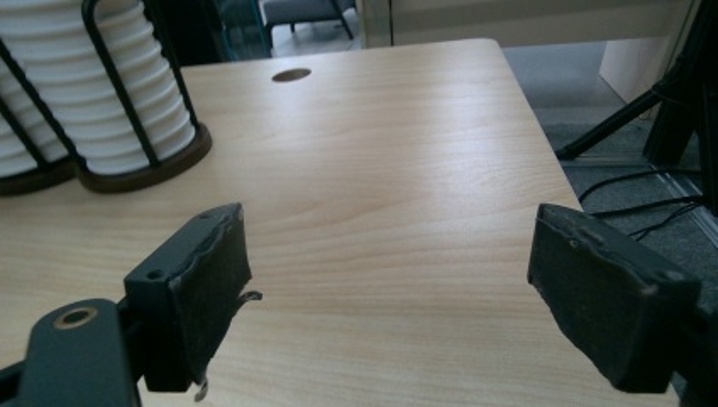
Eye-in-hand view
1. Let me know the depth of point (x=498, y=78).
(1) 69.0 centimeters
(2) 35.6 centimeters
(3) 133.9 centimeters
2
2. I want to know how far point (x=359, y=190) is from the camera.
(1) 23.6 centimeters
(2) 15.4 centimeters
1
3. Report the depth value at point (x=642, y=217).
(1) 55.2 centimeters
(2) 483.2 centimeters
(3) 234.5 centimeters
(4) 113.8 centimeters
4
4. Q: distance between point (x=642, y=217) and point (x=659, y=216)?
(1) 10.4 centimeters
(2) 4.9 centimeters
2
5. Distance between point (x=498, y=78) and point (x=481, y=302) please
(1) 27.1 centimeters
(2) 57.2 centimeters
1
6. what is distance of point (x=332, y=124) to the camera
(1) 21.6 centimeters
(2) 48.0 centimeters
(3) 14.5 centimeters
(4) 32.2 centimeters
4
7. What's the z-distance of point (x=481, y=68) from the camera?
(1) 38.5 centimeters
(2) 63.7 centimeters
1
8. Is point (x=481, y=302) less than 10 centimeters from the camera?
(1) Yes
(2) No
2
